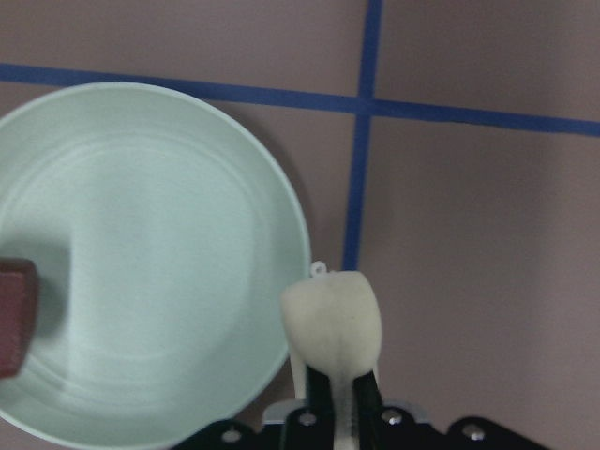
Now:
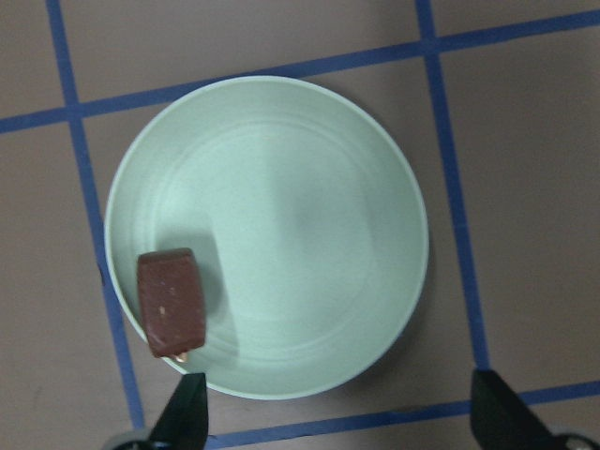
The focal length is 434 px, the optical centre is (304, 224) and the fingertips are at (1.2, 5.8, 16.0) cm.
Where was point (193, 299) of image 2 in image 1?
[12, 323]
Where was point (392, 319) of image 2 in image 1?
[245, 385]
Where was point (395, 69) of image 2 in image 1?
[323, 120]
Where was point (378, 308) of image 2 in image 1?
[235, 369]
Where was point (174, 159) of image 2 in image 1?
[46, 154]
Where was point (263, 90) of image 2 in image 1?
[169, 104]
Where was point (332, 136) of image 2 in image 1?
[236, 173]
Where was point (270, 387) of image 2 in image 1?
[88, 434]
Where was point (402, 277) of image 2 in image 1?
[268, 343]
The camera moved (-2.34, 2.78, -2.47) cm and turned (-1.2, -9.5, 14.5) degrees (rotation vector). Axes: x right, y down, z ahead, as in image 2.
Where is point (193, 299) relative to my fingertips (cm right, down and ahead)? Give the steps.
In image 1: (12, 323)
Lens distortion: small
Corrected for the turn = (12, 323) rotated by (1.2, 9.5, -14.5) degrees = (136, 361)
Shift in y = 361 − 299 = 62 px
Pixels from centre = 361 − 224 = 137 px
Depth = (focal length × move down − pixels from centre × move ahead) ÷ shift = (434 × 2.78 − 137 × (-2.47)) ÷ 62 = (1206.52 − (-338.39)) ÷ 62 = 1544.91 ÷ 62 = 24.9 cm
Right of the camera = (x − centre x) × depth ÷ focal length = (193 − 304) × 24.9 ÷ 434 = -6.4 cm
Down from the camera = (y − centre y) × depth ÷ focal length = (299 − 224) × 24.9 ÷ 434 = 4.3 cm
From the fingertips = (right, down, depth) − fingertips = (-6.4, 4.3, 24.9) − (1.2, 5.8, 16.0) = (-7.6, -1.5, 8.9) cm
Between the fingers? no
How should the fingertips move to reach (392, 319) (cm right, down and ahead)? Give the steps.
In image 1: (245, 385)
Lens distortion: small
Corrected for the turn = (245, 385) rotated by (1.2, 9.5, -14.5) degrees = (357, 375)
Shift in y = 375 − 319 = 56 px
Pixels from centre = 375 − 224 = 151 px
Depth = (focal length × move down − pixels from centre × move ahead) ÷ shift = (434 × 2.78 − 151 × (-2.47)) ÷ 56 = (1206.52 − (-372.97)) ÷ 56 = 1579.49 ÷ 56 = 28.2 cm
Right of the camera = (x − centre x) × depth ÷ focal length = (392 − 304) × 28.2 ÷ 434 = 5.7 cm
Down from the camera = (y − centre y) × depth ÷ focal length = (319 − 224) × 28.2 ÷ 434 = 6.2 cm
From the fingertips = (right, down, depth) − fingertips = (5.7, 6.2, 28.2) − (1.2, 5.8, 16.0) = (4.5, 0.4, 12.2) cm
Between the fingers? no
